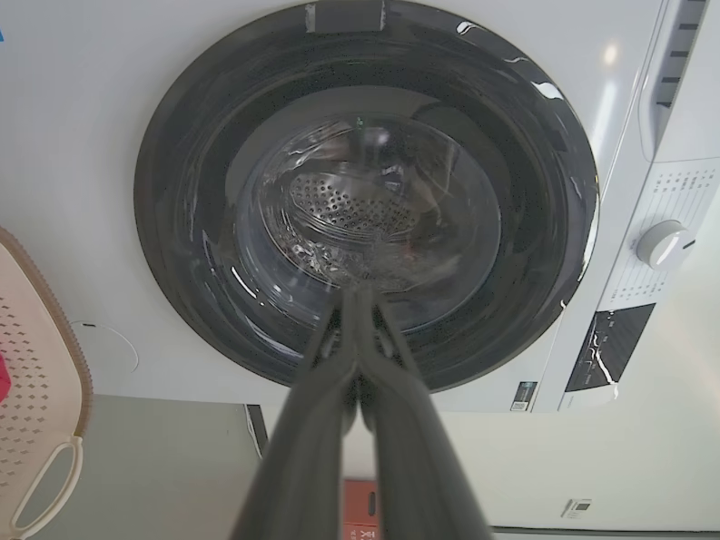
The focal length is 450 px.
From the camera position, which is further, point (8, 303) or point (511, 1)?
point (8, 303)

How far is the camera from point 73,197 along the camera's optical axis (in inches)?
20.88

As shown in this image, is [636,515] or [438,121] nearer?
[438,121]

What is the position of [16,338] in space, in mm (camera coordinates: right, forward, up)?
(-392, 503, -79)

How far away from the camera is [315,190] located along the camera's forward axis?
0.549 meters

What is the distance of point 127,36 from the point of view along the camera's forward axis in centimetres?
43.0

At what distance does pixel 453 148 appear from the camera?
1.545 feet

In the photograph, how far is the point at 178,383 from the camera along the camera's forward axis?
69.9 cm

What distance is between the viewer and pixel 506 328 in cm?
56.9

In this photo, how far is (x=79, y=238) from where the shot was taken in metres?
0.562

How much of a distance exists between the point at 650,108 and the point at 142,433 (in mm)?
1038

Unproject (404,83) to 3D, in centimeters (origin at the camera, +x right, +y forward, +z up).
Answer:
(4.3, 42.1, 17.8)

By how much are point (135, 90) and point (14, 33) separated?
13.0cm

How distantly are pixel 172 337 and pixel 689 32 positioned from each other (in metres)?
0.712

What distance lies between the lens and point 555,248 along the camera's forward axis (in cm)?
50.0

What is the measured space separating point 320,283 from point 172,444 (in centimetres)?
69.5

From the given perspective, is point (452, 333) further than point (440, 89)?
Yes
